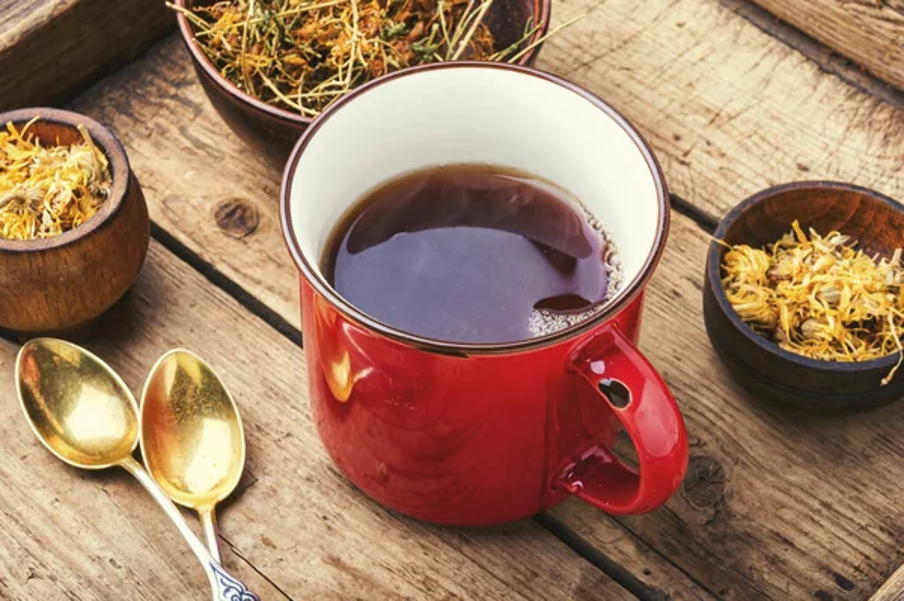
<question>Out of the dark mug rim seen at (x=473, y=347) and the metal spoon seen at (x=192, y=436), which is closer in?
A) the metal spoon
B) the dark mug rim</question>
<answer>B</answer>
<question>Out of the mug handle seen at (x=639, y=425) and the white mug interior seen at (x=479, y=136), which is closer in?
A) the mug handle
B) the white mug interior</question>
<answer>A</answer>
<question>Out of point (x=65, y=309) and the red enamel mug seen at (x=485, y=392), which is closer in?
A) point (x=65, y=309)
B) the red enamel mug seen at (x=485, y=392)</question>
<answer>B</answer>
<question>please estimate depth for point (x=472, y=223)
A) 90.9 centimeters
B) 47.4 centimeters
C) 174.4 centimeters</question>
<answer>B</answer>
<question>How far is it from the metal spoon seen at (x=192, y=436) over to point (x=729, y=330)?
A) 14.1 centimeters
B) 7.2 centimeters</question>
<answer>A</answer>
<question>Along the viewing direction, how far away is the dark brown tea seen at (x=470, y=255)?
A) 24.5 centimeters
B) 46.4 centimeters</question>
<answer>B</answer>
